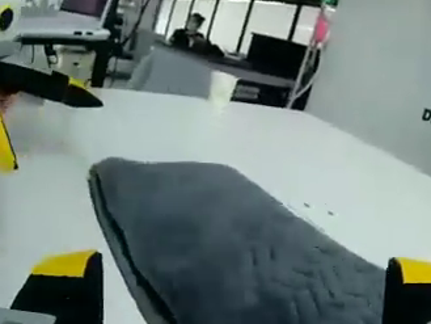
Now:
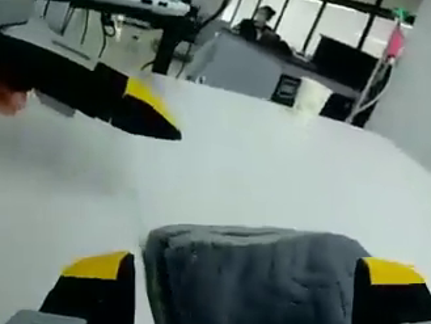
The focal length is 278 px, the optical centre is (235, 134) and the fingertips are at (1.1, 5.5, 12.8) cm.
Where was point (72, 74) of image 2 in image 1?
[41, 79]
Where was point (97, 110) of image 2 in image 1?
[58, 97]
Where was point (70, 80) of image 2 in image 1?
[40, 83]
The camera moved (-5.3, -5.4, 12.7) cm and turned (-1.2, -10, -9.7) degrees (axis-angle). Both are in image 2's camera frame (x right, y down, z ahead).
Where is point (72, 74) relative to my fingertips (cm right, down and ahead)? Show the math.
Same point in image 1: (41, 79)
Lens distortion: too large to triangulate
Depth ≈ 14.3 cm
Right of the camera ≈ -9.8 cm
Down from the camera ≈ -3.6 cm
Offset = (right, down, depth) − fingertips = (-9.8, -3.6, 14.3) − (1.1, 5.5, 12.8) = (-10.9, -9.1, 1.5) cm
Between the fingers? no
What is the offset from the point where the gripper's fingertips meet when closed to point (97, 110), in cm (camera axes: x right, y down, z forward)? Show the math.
Same point in image 1: (58, 97)
Lens distortion: too large to triangulate
Depth ≈ 16.1 cm
Right of the camera ≈ -8.8 cm
Down from the camera ≈ -1.5 cm
Offset = (right, down, depth) − fingertips = (-8.8, -1.5, 16.1) − (1.1, 5.5, 12.8) = (-9.9, -7.0, 3.3) cm
Between the fingers? no
